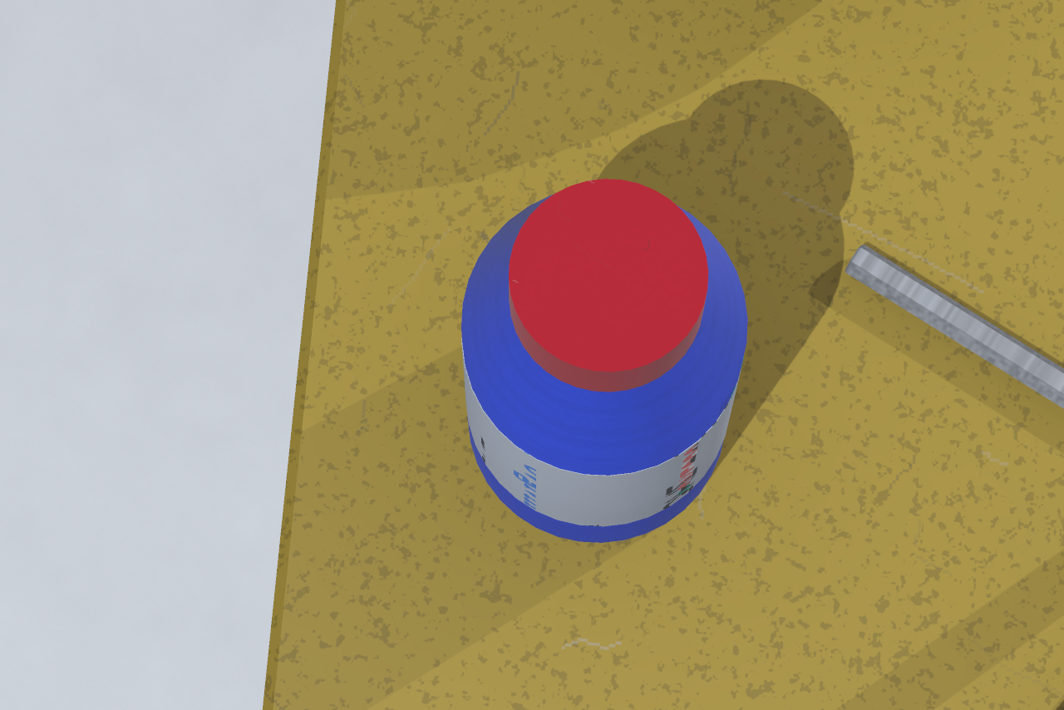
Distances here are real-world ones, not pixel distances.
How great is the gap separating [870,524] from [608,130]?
0.085 meters

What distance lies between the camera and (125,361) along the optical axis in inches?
58.08

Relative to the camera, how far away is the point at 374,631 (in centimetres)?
62.9

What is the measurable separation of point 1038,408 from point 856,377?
32 millimetres

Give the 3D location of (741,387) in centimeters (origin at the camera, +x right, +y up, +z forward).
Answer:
(3.7, -0.6, 64.0)

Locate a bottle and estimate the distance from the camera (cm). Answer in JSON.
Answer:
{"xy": [601, 360], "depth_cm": 54.4}

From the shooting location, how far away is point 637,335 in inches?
21.45

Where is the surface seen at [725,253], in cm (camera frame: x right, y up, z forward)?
(3.1, 1.6, 57.7)

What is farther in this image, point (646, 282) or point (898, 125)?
point (898, 125)

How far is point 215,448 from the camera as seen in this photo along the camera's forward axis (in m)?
1.467

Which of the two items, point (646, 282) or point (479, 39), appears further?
point (479, 39)

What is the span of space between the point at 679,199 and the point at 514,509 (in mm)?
64

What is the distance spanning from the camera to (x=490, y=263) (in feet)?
1.876

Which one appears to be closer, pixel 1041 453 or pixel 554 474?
pixel 554 474

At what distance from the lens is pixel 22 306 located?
4.858ft

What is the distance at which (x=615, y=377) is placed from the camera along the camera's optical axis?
1.796 feet

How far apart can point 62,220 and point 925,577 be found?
2.956 ft

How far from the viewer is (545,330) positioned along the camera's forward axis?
545mm
